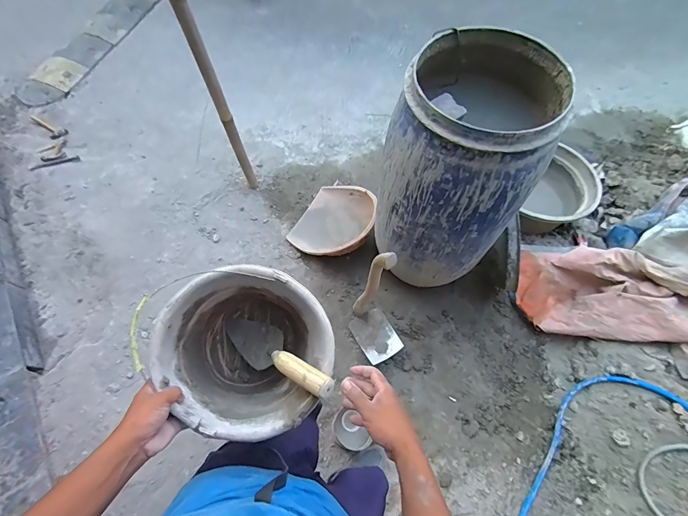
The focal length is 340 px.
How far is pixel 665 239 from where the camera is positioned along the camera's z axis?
146.5cm

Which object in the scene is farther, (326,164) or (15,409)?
(326,164)

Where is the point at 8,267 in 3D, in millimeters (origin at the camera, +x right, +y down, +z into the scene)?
(-1560, 43, 1584)

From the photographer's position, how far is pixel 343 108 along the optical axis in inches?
87.50

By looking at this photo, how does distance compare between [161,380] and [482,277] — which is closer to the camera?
[161,380]

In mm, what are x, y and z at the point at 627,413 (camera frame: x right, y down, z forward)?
(1085, 594, 1304)

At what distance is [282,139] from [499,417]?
1.871 meters

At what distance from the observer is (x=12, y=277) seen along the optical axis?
1.559 metres

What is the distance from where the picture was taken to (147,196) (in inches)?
72.53

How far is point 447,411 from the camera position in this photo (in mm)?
1431

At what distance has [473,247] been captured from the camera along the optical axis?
47.08 inches

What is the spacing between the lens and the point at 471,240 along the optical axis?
1.137 meters

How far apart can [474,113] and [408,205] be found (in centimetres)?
40.9

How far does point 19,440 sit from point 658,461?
91.51 inches

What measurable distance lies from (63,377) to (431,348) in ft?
5.121

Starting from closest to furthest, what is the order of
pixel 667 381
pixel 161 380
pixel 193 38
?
pixel 161 380
pixel 193 38
pixel 667 381

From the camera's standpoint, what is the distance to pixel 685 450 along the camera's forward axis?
1.198 metres

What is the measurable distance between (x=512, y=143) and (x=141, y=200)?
1801 millimetres

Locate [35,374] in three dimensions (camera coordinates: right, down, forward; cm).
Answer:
(-124.6, 47.2, 137.5)

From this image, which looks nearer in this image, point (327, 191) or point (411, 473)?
point (411, 473)

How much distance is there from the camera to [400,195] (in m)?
1.086

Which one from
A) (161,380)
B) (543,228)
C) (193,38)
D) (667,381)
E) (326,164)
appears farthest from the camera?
(326,164)

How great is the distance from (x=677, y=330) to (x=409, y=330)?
101.9 cm
